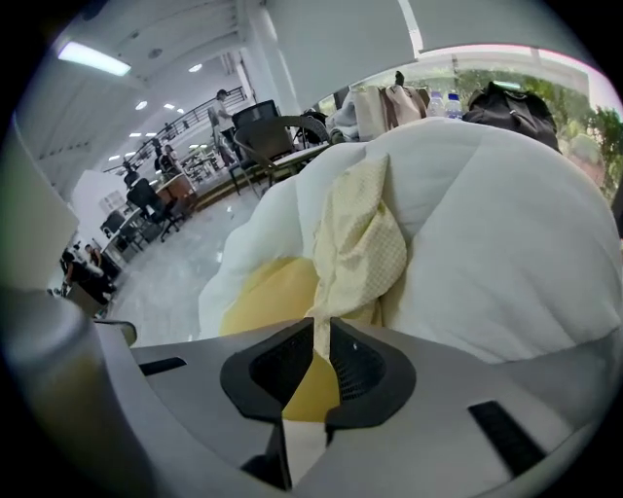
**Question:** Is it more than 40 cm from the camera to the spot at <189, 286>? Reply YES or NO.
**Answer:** YES

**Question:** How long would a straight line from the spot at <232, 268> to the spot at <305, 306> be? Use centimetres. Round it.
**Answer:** 29

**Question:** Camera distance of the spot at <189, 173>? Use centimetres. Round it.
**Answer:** 371

